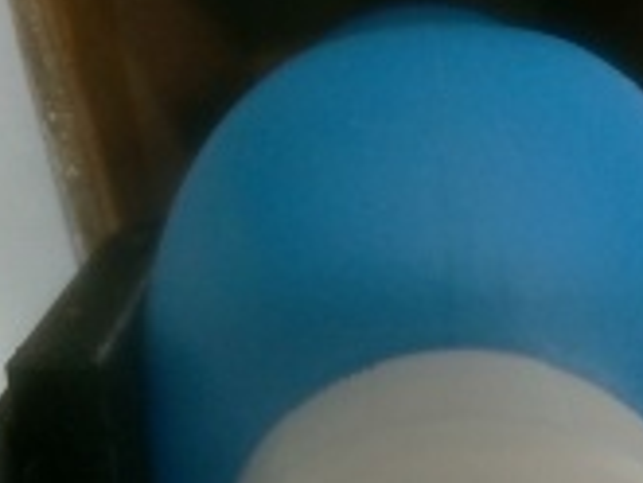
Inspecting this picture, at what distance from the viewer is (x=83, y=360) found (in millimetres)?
72

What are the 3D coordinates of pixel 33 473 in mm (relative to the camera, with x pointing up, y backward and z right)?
(-20, -74, -25)

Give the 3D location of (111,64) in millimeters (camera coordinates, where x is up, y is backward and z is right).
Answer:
(26, -126, -31)

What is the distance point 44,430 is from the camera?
0.07 metres

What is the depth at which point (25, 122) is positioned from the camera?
286mm

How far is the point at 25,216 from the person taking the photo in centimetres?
29.6

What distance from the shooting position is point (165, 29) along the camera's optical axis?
16.2 cm

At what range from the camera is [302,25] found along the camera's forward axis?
0.26 m

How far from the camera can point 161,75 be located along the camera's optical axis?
0.15 meters

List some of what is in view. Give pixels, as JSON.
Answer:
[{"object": "blue bottle", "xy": [450, 208]}]

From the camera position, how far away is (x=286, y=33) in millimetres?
265
